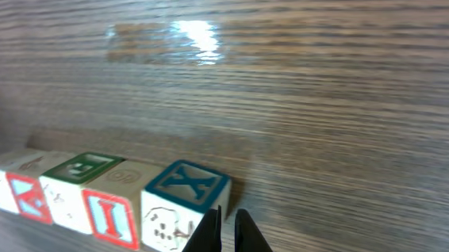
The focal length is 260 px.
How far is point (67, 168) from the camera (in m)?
0.135
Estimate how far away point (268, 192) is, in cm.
11.7
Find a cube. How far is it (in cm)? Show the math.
Pixel: (188, 190)
Opposite edges: (142, 239), (217, 171)
Size in pixels = √((217 - 142)² + (239 - 171)²) = 101 px
Physical size ≈ 4.4 cm
Distance = focal length · physical size / size in pixels = 260 · 4.4 / 101 = 11.3 cm
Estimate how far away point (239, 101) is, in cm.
10.8
